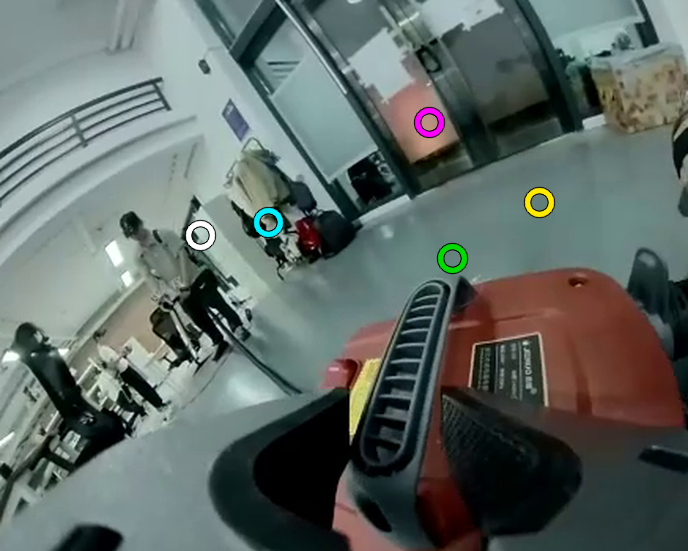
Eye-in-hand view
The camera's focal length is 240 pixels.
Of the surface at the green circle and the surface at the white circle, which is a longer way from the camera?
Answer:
the surface at the white circle
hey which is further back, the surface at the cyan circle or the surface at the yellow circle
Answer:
the surface at the cyan circle
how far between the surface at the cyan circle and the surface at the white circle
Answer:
approx. 6 feet
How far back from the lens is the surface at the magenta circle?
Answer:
approx. 6 feet
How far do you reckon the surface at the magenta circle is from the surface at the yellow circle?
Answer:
approx. 5 feet
